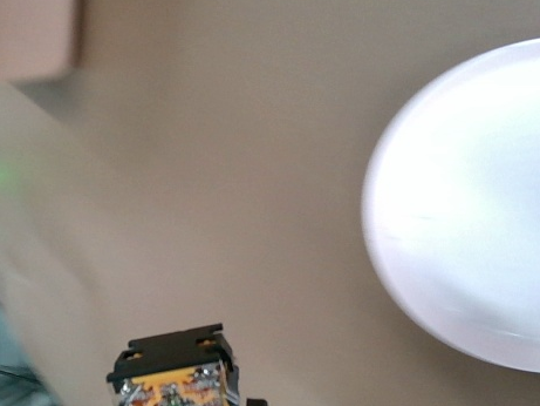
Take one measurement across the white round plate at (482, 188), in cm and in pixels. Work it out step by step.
Actual size: about 18.0 cm
Opposite edges: (480, 55), (480, 358)
Size in the image = 358 - 55 = 303 px
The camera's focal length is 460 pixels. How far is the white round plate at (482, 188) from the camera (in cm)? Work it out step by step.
Distance = focal length * actual size / size in the image = 460 * 18.0 / 303 = 27.3 cm
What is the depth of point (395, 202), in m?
0.308
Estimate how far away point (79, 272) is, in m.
0.659
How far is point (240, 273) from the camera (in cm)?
43.6
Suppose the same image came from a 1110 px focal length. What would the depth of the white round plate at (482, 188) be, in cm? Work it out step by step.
Distance = focal length * actual size / size in the image = 1110 * 18.0 / 303 = 65.9 cm
